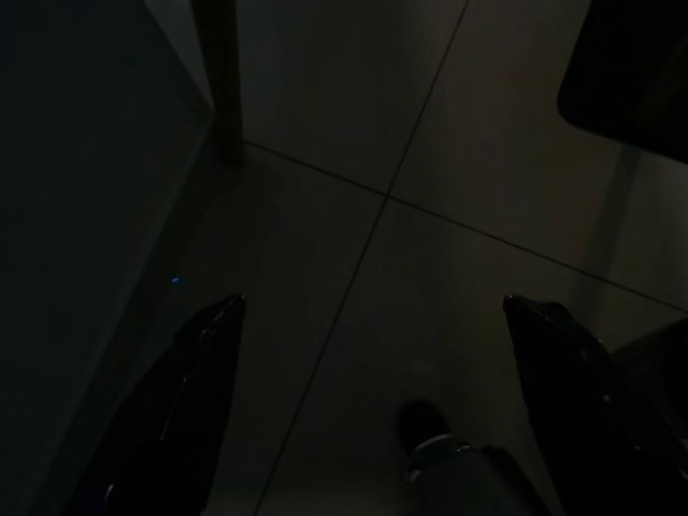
**What's the range from the camera to the spot at [183, 170] (inches)? Round it.**
24

**What's the range from the camera to the spot at [636, 277] (inches)? Round it.**
26

**What's the range from the camera to the spot at [186, 190] (inches)? Round it.**
25

**What's the range from the camera to the spot at [235, 126] (inches)? Round it.**
25

